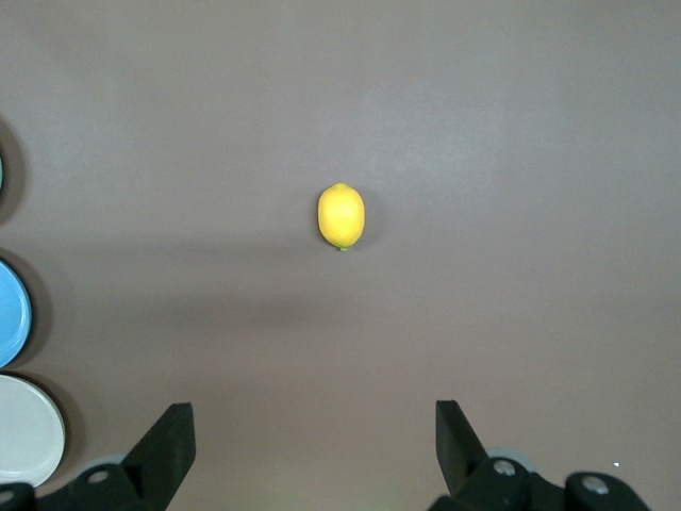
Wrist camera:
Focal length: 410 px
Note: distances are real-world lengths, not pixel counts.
The spot at (x=84, y=451) and the spot at (x=362, y=122) sit about 677 millimeters from each other.
The distance from the camera to the spot at (x=158, y=345) is 628 millimeters.
Relative to the camera, the spot at (x=36, y=428) sits at a depth of 629 millimeters.
